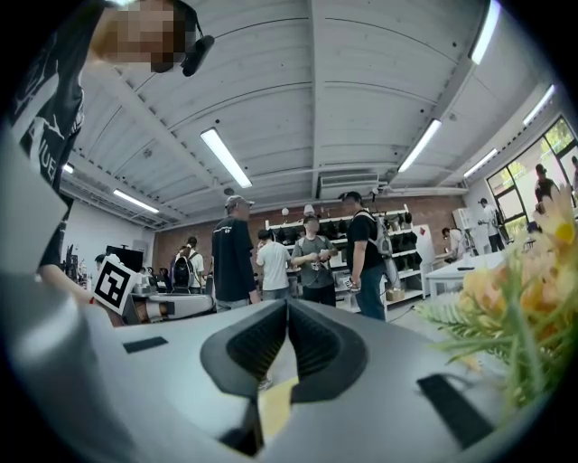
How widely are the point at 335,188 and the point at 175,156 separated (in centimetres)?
306.9

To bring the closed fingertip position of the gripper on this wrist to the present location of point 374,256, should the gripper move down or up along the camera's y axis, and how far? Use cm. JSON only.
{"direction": "down", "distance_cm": 18.8}

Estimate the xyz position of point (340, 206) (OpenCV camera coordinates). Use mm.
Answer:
(1214, -621, 3180)

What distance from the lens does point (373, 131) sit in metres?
1.731

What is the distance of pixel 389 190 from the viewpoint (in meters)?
2.939

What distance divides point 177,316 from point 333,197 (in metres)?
3.437

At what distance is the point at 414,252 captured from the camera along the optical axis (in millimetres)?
2180

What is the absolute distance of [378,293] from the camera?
3.930ft

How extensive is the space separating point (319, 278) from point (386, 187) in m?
2.863

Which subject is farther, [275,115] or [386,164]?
[386,164]

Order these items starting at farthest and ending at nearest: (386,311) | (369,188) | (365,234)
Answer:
1. (369,188)
2. (386,311)
3. (365,234)

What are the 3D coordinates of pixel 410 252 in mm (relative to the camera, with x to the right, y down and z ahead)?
(2379, 411, 2189)

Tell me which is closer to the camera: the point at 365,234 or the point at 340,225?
the point at 365,234

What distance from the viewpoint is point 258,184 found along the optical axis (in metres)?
2.930

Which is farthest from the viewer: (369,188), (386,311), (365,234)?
(369,188)

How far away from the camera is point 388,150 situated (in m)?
2.090

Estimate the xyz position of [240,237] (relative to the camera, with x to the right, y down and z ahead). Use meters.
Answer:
(-0.376, 0.039, 0.981)

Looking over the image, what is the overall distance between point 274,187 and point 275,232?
118.6cm

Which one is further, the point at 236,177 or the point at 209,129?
the point at 236,177

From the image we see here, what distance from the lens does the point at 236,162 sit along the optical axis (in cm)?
175.1

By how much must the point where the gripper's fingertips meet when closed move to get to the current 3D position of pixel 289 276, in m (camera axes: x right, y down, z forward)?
(-0.022, 0.723, 2.221)

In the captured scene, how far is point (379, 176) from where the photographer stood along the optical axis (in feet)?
9.456

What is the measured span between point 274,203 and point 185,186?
216.3 centimetres

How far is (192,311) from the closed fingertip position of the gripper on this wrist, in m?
0.200

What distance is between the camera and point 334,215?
3139 mm

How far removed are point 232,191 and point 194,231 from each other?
2263 mm

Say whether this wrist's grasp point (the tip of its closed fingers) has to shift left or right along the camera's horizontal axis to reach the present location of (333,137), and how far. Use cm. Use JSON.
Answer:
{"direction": "right", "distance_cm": 69.4}
